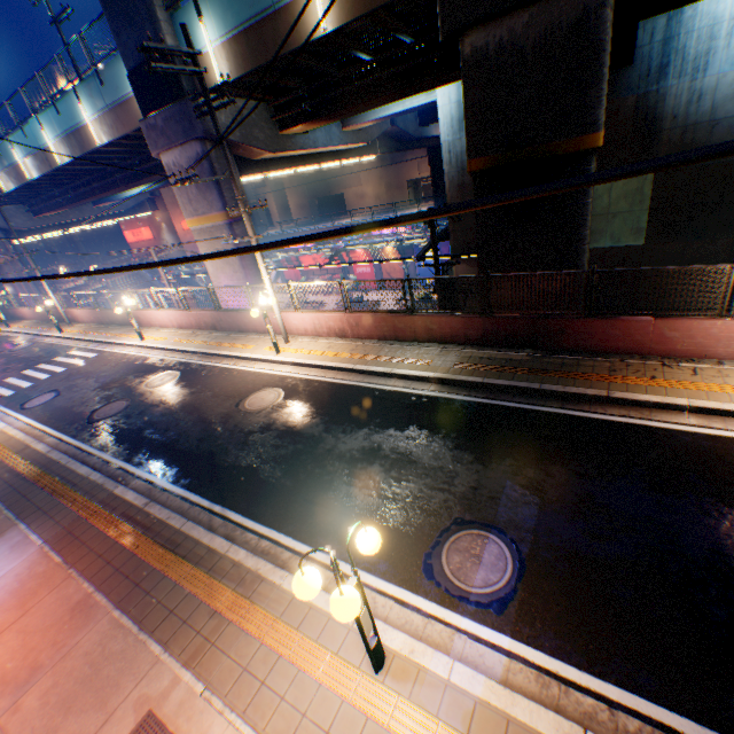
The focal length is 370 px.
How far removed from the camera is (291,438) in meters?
9.47

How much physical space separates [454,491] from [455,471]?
0.51 m

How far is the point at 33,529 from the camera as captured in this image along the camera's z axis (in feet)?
26.4

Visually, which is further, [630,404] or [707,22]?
[707,22]

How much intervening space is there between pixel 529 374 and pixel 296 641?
7721 mm

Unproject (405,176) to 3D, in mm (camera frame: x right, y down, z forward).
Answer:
(5535, -27512, 52875)

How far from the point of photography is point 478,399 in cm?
935

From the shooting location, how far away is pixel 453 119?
60.3ft

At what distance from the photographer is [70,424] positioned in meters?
12.7

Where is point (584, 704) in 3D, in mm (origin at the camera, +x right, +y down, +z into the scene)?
(2392, 3717, 4039)

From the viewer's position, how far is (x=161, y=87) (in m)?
14.6

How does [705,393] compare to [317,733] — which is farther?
[705,393]

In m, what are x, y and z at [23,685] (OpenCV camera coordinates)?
(-4.87, 4.52, 5.21)

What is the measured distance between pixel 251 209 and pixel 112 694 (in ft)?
40.9

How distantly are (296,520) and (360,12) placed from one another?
13.7 m

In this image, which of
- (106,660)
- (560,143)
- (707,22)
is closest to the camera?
(106,660)

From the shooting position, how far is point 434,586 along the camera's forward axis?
18.0 ft

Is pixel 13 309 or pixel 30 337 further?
pixel 13 309

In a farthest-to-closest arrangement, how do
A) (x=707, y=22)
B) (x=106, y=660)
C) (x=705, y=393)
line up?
(x=707, y=22), (x=705, y=393), (x=106, y=660)

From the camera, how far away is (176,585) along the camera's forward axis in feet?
20.1

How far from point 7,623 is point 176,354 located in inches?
480

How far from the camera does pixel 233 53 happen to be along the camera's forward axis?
13.2m

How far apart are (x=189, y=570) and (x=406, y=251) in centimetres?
3398
